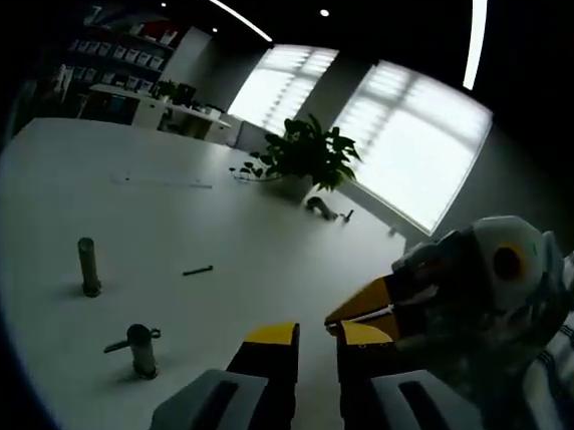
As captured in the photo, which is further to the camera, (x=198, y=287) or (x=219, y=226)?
(x=219, y=226)

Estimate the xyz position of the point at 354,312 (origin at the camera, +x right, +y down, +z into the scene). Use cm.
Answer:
(4.3, 6.4, 12.3)

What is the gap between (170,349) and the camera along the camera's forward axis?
0.518 feet

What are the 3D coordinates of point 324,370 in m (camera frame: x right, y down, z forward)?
(0.042, 0.199, 0.216)

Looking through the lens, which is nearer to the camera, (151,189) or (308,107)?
(151,189)

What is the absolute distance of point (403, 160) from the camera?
83.87 inches

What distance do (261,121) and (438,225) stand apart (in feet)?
10.281

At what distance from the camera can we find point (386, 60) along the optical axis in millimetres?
2175

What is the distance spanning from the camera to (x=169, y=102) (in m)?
2.642

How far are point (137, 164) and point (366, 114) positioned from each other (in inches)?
103.70

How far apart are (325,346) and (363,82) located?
3071 millimetres

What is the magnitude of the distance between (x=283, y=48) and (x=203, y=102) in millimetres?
2380

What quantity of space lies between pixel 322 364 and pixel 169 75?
573.9 cm

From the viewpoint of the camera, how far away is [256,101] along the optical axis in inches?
139.75

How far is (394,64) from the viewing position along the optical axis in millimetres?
2121

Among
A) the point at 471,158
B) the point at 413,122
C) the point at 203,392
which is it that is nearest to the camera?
the point at 203,392

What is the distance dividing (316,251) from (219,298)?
0.331 m

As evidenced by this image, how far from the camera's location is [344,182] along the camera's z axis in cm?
247.9

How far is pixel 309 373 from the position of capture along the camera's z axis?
20.5 cm

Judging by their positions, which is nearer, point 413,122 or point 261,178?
point 261,178

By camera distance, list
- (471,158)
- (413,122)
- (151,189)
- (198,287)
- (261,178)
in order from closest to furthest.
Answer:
(198,287) < (151,189) < (261,178) < (471,158) < (413,122)

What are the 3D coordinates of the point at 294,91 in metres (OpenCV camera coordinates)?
(0.065, -2.045, 3.090)

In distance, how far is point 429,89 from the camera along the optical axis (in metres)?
1.889
